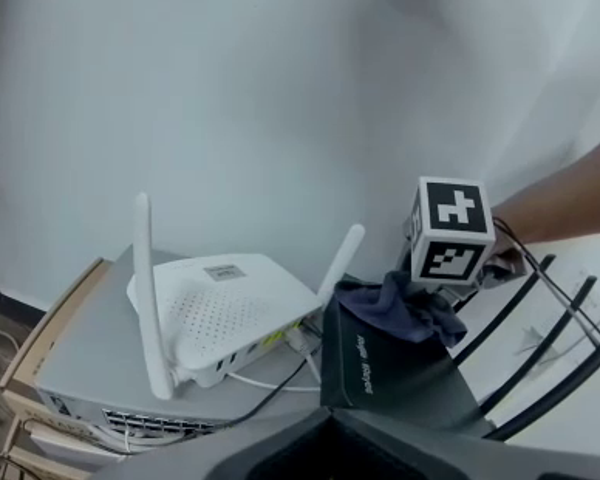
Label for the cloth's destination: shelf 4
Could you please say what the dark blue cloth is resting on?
The dark blue cloth is on the black device with white lettering.
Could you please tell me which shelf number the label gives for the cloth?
The label gives shelf 4 for the cloth.
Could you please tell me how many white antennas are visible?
Two white antennas
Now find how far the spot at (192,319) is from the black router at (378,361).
16.4 cm
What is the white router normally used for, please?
Providing an internet or Wi-Fi connection
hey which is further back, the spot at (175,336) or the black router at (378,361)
the black router at (378,361)
